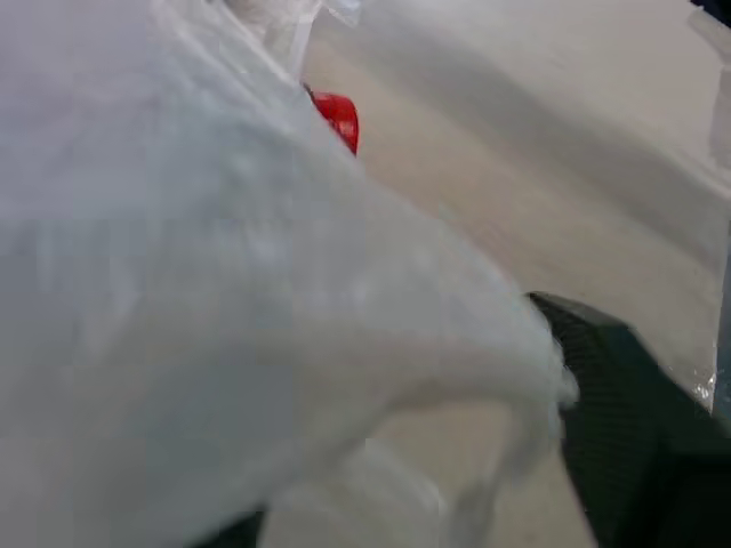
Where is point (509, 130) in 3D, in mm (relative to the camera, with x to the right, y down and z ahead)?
(76, -76, 234)

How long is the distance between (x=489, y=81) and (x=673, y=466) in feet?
0.762

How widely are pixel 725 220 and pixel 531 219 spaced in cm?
15.8

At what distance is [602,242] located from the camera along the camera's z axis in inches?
8.27

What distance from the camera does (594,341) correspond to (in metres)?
0.074

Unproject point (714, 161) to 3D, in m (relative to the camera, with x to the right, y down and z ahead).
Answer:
(0.241, -0.080, 0.306)

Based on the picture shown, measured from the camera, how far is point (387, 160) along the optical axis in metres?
0.185

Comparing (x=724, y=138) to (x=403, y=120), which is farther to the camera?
(x=724, y=138)

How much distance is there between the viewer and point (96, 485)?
0.111 metres

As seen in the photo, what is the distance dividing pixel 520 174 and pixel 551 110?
76mm

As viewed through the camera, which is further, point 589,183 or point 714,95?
point 714,95

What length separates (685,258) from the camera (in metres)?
0.230

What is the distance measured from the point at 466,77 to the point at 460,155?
70mm

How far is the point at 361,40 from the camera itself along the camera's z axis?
0.755 ft

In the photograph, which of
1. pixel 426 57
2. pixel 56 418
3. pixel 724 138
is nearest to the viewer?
pixel 56 418

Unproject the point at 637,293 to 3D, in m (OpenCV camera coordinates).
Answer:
(0.123, 0.008, 0.200)

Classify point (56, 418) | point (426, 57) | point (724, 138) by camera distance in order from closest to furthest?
point (56, 418)
point (426, 57)
point (724, 138)

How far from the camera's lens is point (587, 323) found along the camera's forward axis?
76 mm

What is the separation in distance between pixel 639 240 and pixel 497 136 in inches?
3.45

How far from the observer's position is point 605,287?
0.194 metres

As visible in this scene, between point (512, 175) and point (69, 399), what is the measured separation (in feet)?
0.634

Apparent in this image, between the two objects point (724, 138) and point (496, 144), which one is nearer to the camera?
point (496, 144)

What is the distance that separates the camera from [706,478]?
6.8 centimetres
